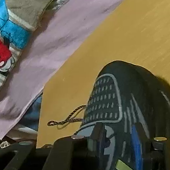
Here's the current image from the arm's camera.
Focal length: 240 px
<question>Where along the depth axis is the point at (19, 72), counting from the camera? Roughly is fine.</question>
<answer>66 centimetres</answer>
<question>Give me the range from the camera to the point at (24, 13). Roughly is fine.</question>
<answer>52 centimetres</answer>
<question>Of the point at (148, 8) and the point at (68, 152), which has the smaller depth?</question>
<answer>The point at (68, 152)</answer>
